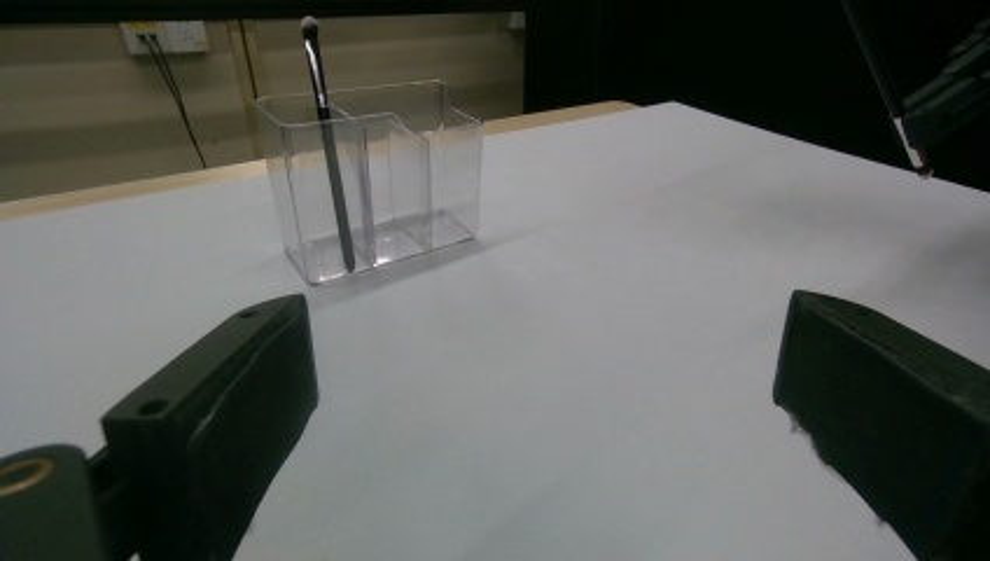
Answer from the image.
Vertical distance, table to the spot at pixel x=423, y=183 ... 2.1 in
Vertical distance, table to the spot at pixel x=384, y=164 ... 2.8 in
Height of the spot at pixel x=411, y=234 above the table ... 0.8 in
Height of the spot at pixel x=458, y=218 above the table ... 0.9 in
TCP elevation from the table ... 4.6 in
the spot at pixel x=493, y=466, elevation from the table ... 0.0 in
